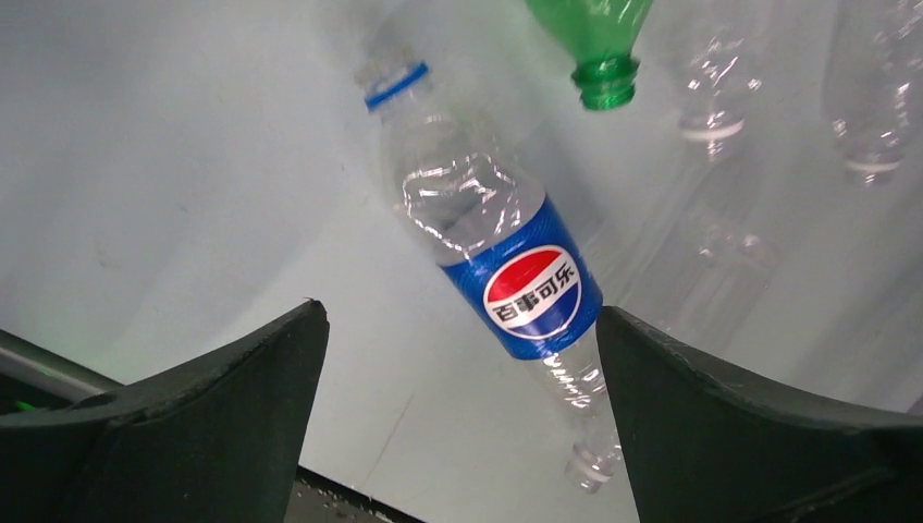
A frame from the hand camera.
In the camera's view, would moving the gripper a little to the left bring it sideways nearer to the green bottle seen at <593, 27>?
no
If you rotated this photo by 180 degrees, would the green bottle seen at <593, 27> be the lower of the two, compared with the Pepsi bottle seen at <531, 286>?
yes
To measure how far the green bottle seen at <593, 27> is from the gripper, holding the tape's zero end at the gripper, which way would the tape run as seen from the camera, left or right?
right
